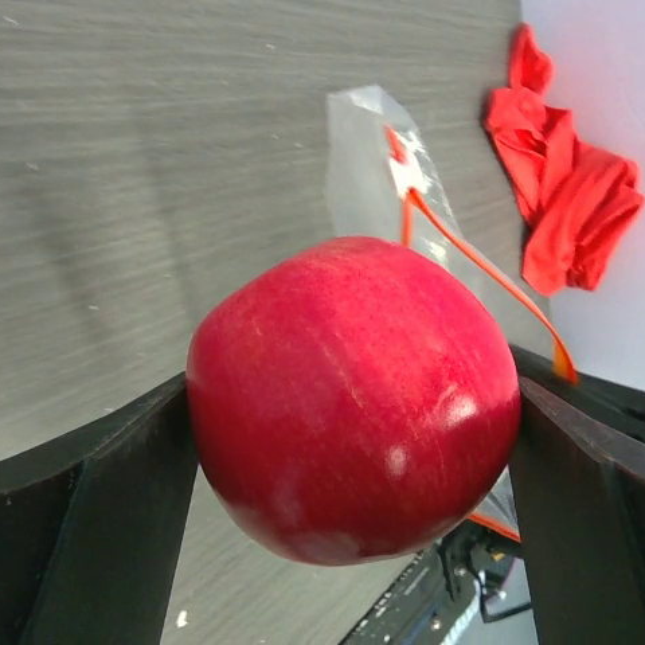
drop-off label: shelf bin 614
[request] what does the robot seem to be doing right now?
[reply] it seems to be holding a round object between its gripper fingers.
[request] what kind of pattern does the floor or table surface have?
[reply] streaky, wood-like grain
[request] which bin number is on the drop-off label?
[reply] bin 614
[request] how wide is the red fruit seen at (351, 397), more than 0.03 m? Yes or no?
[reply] Yes.
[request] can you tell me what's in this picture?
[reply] a shiny red apple-like fruit is held between two dark gripper fingers over a grey surface, with a clear plastic bag with orange edging and a crumpled red cloth behind it.
